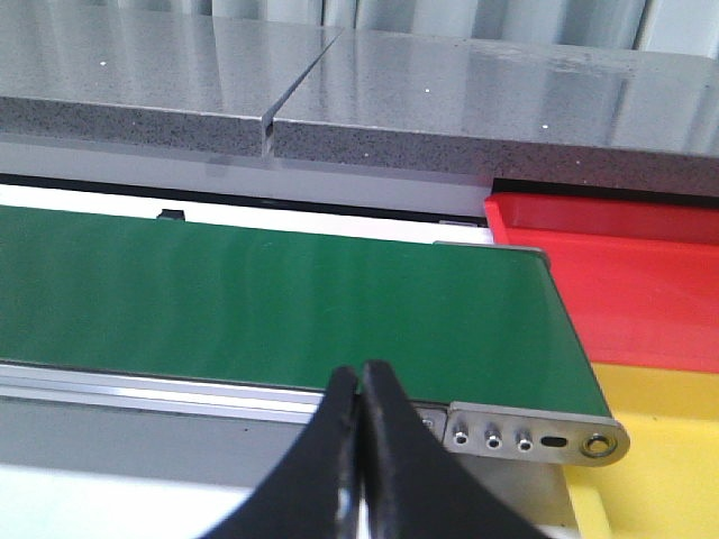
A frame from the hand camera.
The range from the camera to pixel (192, 216) is 55 centimetres.
The camera's distance to pixel (242, 240) is greater than its distance to pixel (390, 404) by 27 centimetres.
The picture puts pixel (635, 175) at a depth of 51 centimetres.
